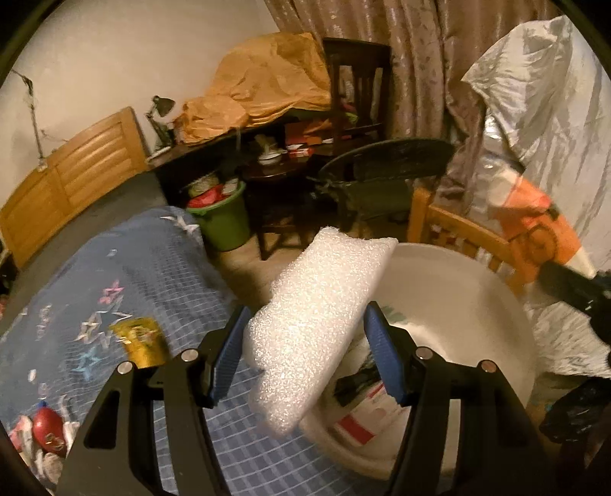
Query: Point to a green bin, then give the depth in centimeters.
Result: (225, 221), 111.5 cm
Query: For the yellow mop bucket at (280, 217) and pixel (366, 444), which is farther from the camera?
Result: I can't see the yellow mop bucket here.
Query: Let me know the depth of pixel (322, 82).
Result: 96.8 cm.
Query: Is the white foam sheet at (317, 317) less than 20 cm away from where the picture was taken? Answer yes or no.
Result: Yes.
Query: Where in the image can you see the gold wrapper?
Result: (141, 342)
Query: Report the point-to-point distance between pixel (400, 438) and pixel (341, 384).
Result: 12.3 cm.
